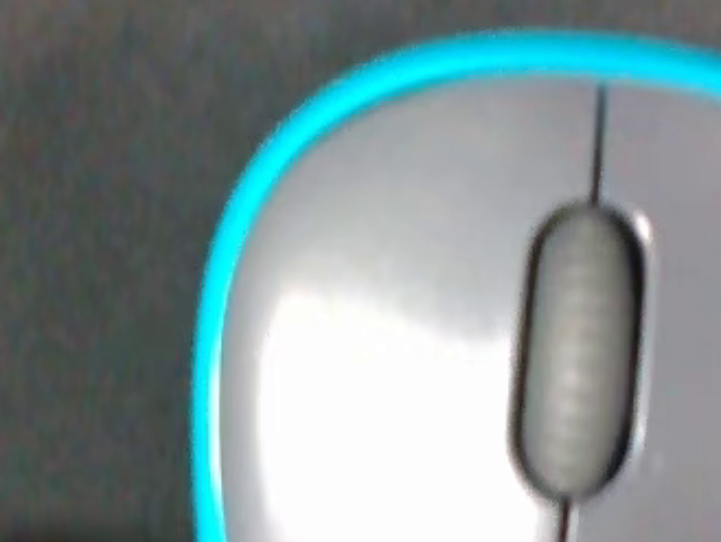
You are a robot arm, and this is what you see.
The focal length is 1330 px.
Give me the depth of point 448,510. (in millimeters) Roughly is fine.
96 millimetres from the camera.

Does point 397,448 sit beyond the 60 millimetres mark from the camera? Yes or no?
Yes

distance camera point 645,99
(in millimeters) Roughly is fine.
I'd say 98 millimetres.

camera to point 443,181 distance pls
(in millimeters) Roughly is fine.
98 millimetres.

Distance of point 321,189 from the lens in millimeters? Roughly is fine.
It's roughly 99 millimetres from the lens.

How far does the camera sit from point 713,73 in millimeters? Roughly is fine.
99 millimetres, roughly.

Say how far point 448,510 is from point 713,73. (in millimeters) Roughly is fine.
About 37 millimetres.

